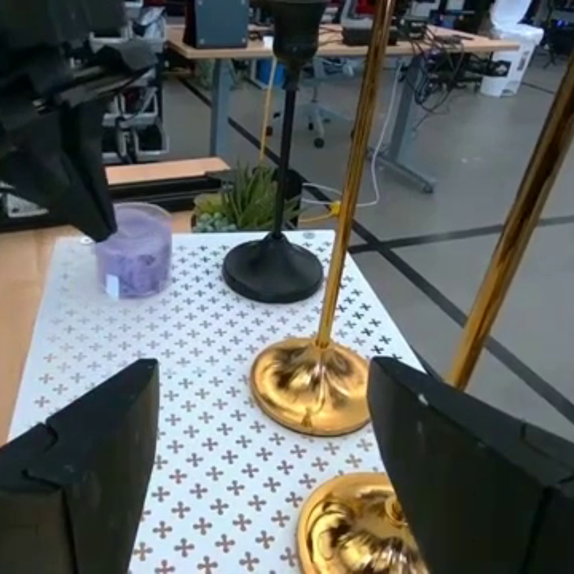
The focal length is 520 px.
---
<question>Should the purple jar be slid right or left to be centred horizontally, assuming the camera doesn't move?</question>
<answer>right</answer>
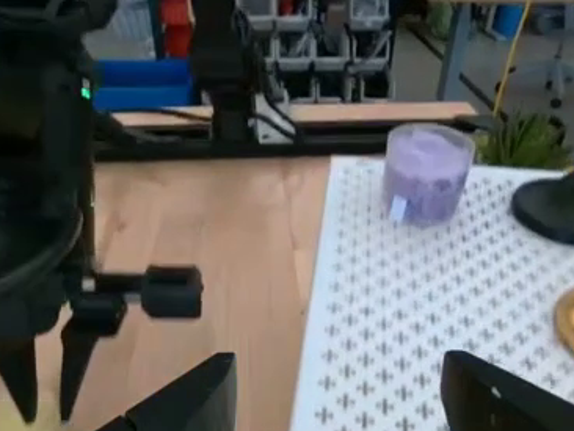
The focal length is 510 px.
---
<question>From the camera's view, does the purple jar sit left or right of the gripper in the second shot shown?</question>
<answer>right</answer>
